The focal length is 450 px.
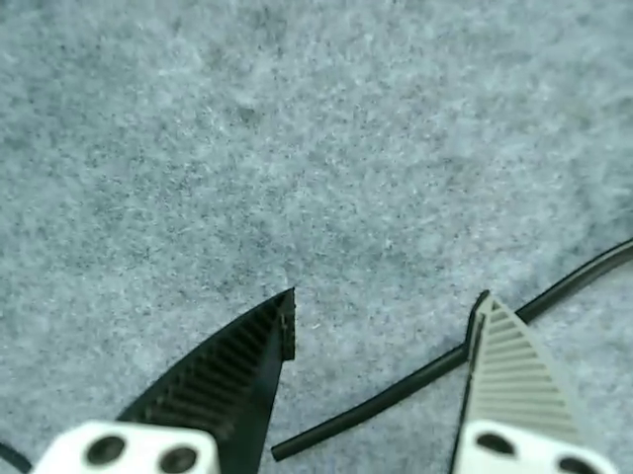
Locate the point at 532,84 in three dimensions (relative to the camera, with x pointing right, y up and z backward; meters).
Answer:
(0.055, 0.037, -0.111)

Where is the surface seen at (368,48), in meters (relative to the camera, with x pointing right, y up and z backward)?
(0.015, 0.046, -0.112)

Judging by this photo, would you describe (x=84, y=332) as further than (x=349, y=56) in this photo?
Yes

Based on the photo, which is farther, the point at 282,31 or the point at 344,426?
the point at 344,426

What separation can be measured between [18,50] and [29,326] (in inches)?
3.38

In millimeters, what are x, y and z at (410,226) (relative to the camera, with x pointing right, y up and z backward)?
(28, 2, -125)

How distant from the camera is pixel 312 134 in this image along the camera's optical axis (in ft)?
0.39

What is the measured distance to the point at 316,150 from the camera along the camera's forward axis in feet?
0.40

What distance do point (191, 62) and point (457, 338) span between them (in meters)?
0.11

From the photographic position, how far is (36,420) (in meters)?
0.16

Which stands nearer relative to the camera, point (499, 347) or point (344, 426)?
point (499, 347)

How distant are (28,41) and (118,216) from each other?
0.05 m

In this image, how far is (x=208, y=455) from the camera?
0.07m

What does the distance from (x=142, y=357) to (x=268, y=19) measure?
0.11m

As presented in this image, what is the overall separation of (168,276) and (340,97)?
73 millimetres

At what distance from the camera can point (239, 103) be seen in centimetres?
11.9

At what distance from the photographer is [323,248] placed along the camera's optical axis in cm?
13.0

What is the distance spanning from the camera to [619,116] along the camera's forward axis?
0.11 meters

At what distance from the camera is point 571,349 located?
0.437 ft

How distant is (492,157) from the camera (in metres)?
0.12
